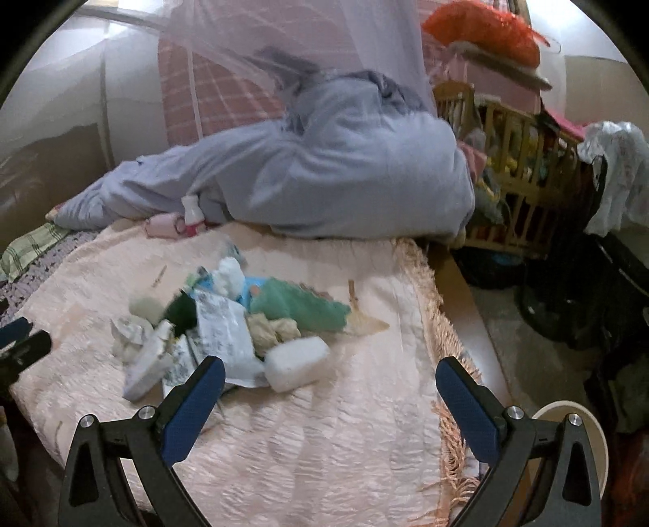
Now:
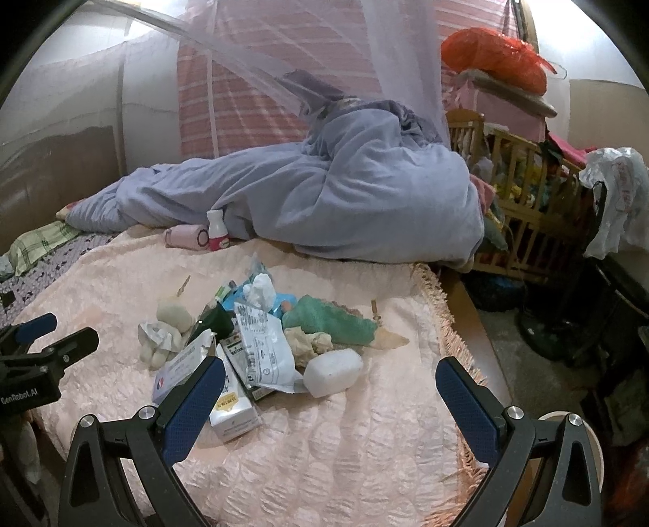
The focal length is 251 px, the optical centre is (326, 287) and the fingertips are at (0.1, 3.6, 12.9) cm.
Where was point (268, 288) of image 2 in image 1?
[235, 273]
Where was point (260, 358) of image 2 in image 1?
[216, 349]
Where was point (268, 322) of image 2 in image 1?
[229, 309]
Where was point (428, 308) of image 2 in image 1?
[412, 287]
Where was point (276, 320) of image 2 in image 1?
[239, 307]
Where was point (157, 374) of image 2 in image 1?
[127, 370]
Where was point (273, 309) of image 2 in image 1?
[241, 295]
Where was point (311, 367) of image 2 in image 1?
[270, 358]
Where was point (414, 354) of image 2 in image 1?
[394, 341]
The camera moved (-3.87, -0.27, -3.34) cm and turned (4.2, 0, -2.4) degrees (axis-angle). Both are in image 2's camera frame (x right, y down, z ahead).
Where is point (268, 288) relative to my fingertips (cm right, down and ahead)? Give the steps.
In image 1: (235, 273)
Lens distortion: too large to triangulate
Depth by eye: about 35.9 cm
Right of the camera = (x - centre x) * depth / focal length = (268 - 326) * 35.9 / 251 = -8.3 cm
Down from the camera = (y - centre y) * depth / focal length = (288 - 287) * 35.9 / 251 = 0.1 cm
Offset = (right, down, depth) - fingertips = (-8.3, 0.1, 35.9) - (0.1, 3.6, 12.9) = (-8.4, -3.5, 23.0) cm
Would the fingertips close on that exact spot? no
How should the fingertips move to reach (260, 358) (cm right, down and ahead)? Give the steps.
In image 1: (216, 349)
Lens distortion: too large to triangulate
Depth by eye: about 24.4 cm
Right of the camera: about -6.8 cm
Down from the camera: about 7.3 cm
Offset = (right, down, depth) - fingertips = (-6.8, 7.3, 24.4) - (0.1, 3.6, 12.9) = (-6.9, 3.7, 11.5) cm
Would the fingertips close on that exact spot? no
